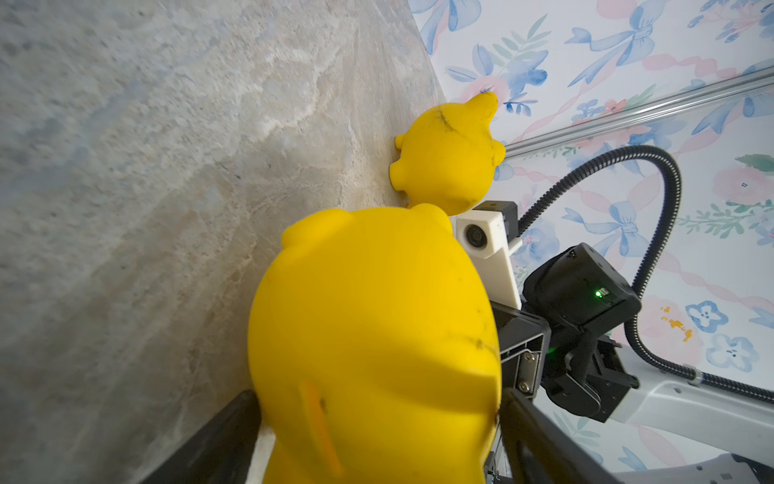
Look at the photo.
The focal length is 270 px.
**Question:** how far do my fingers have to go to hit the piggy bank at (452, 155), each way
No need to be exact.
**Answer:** 7 cm to the right, 5 cm up, 20 cm forward

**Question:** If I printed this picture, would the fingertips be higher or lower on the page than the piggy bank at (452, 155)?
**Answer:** lower

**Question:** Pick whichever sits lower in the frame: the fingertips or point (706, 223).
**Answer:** the fingertips

